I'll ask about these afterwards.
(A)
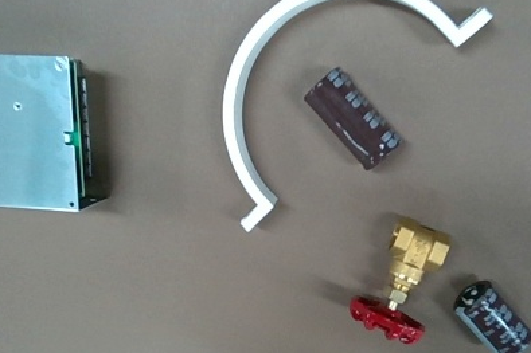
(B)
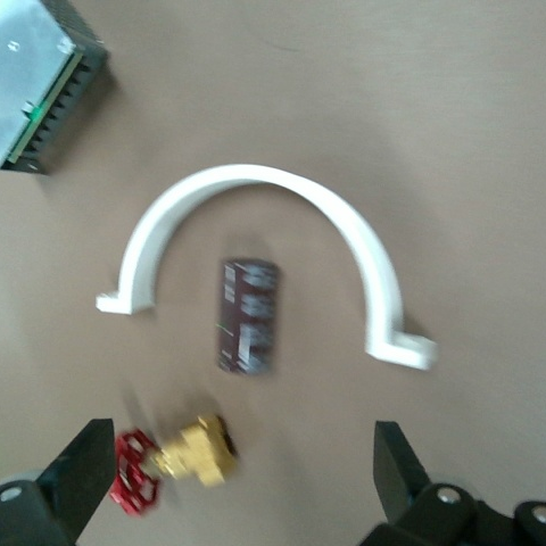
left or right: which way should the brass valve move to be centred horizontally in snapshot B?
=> Right.
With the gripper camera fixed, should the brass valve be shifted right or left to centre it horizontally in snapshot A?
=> Left.
